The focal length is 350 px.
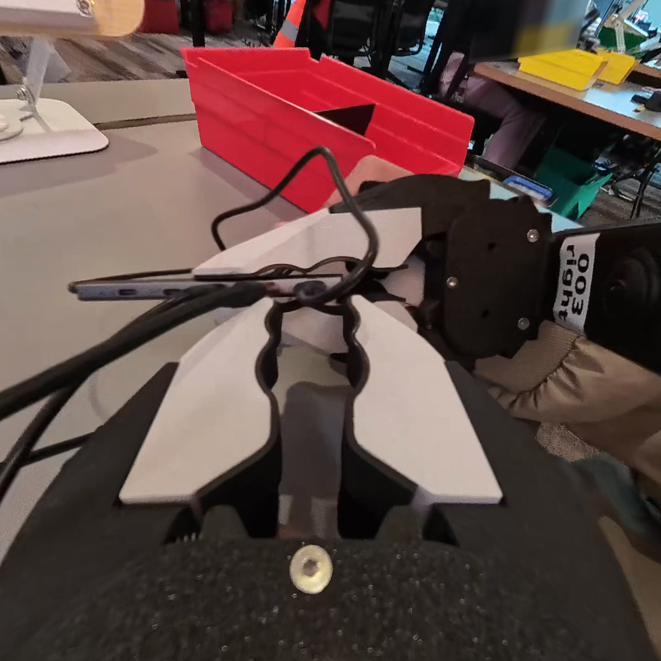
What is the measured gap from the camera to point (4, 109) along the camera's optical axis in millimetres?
402

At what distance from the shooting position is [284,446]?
0.208m

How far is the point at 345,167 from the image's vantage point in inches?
12.74

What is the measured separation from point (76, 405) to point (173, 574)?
0.197m

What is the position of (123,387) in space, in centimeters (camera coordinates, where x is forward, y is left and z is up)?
(21.0, 13.0, -3.5)

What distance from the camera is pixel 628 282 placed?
0.359 feet

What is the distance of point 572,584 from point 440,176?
0.143m

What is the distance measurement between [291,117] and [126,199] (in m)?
0.184

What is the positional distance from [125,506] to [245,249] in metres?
0.109

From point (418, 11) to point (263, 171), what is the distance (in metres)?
3.706

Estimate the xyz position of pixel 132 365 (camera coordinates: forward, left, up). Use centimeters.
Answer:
(22.2, 13.1, -2.3)

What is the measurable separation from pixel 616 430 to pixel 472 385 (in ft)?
0.791

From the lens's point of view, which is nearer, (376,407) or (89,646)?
(89,646)

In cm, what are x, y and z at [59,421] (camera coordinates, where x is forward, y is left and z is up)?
(18.9, 15.3, -5.1)

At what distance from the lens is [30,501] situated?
0.533 ft

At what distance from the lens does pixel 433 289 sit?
16.7 centimetres

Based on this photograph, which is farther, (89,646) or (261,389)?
(261,389)

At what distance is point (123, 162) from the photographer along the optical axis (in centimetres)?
38.8

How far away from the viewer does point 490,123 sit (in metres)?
1.825

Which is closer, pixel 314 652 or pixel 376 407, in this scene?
pixel 314 652

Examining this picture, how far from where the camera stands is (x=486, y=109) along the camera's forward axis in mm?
1773
